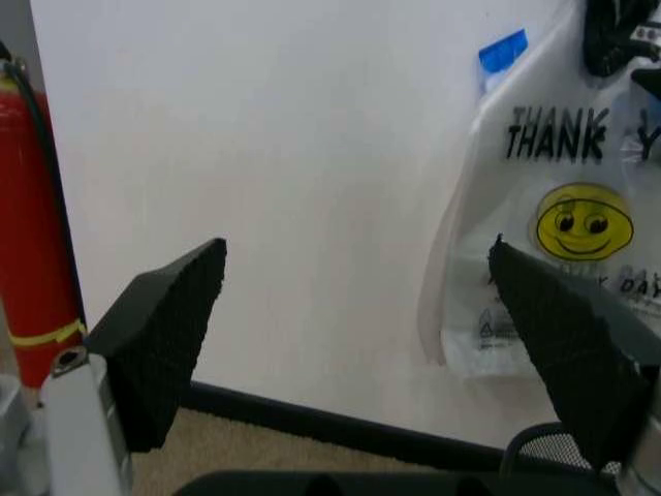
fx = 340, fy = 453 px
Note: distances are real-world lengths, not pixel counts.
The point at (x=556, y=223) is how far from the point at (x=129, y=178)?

Best guess: 0.626 m.

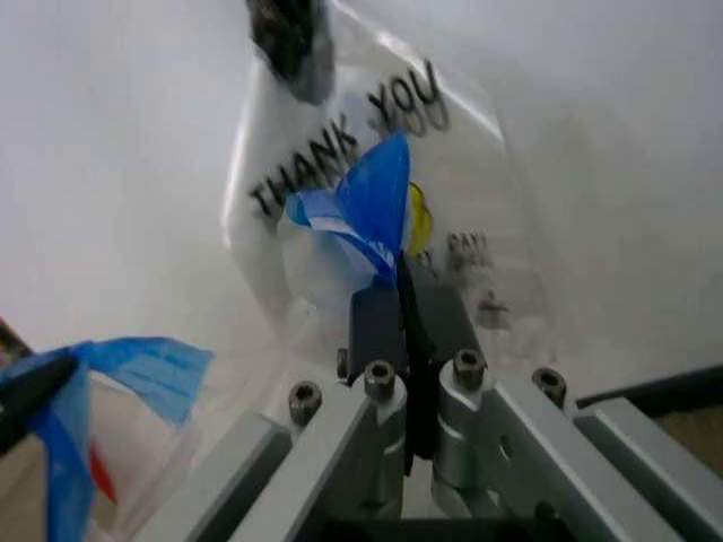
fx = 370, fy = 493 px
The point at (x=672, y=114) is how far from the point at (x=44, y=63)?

Best guess: 0.713 m.

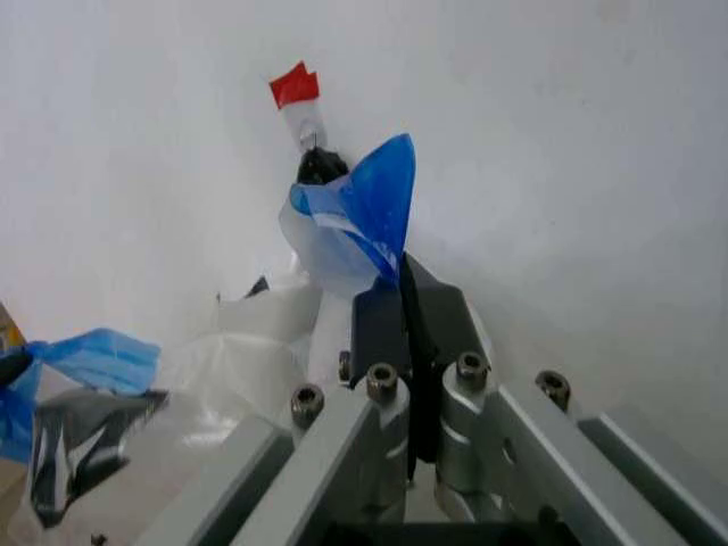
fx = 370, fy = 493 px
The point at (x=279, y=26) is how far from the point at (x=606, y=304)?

Best guess: 0.435 m.

